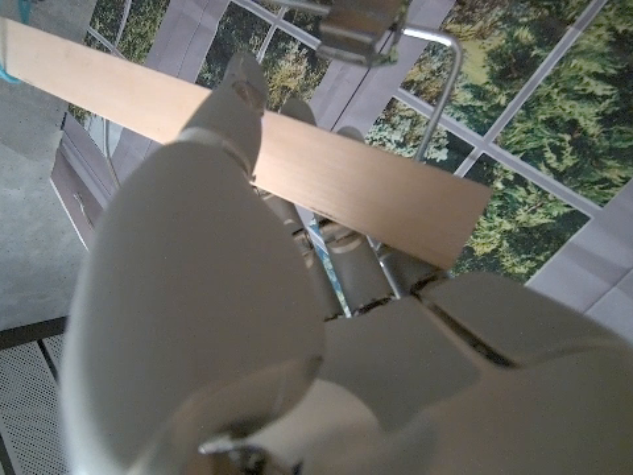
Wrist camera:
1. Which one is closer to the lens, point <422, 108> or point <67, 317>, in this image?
Point <422, 108>.
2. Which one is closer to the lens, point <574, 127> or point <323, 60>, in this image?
Point <574, 127>.
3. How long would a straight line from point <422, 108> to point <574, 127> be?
14.1cm.
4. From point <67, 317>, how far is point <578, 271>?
163.6cm.
